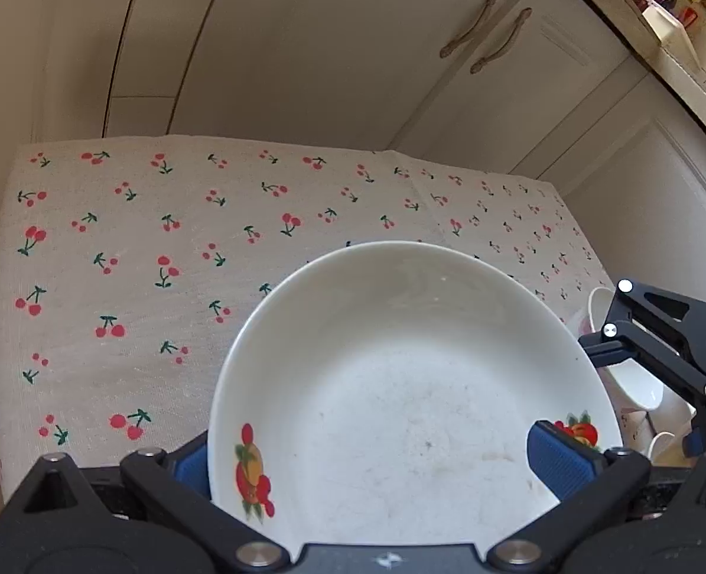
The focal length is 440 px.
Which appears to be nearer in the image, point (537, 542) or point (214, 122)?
point (537, 542)

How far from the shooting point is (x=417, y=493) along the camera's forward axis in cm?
15.9

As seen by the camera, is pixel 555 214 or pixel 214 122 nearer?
pixel 555 214

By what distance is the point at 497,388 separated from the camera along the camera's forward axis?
0.646ft

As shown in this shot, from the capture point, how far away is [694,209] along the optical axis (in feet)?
2.101

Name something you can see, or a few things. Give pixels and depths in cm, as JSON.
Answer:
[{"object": "counter", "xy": [158, 254], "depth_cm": 21.1}, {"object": "white plate", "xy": [406, 390], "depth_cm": 18.3}]

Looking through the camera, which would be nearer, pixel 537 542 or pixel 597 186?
pixel 537 542

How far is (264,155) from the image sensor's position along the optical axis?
289 millimetres

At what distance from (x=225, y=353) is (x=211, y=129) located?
1.452 feet

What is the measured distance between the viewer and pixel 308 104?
582 millimetres

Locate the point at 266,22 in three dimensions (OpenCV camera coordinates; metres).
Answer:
(-0.104, -0.304, 0.435)

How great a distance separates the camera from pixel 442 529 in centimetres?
15.0

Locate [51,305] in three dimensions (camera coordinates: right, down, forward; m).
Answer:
(-0.140, 0.006, 0.169)

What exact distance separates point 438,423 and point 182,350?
0.393ft

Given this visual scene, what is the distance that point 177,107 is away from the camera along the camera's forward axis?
1.605ft

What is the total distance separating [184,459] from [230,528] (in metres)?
0.044

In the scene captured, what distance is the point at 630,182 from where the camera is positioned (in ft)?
2.444

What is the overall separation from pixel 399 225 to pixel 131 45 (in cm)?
35.7
